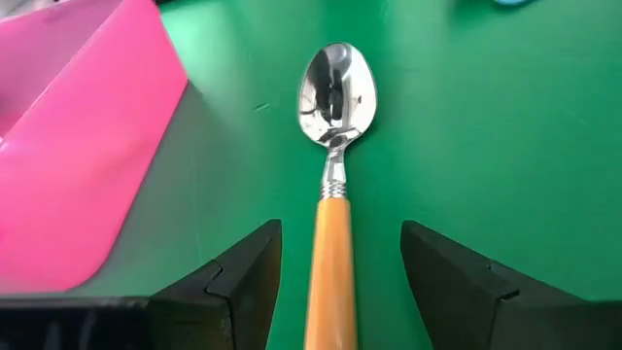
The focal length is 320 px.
Moving the pink tray at (67,146) over to the orange-handled spoon at (333,194) requires a horizontal shift in the frame to the right.
best vertical move in the frame to get away from the pink tray at (67,146): down
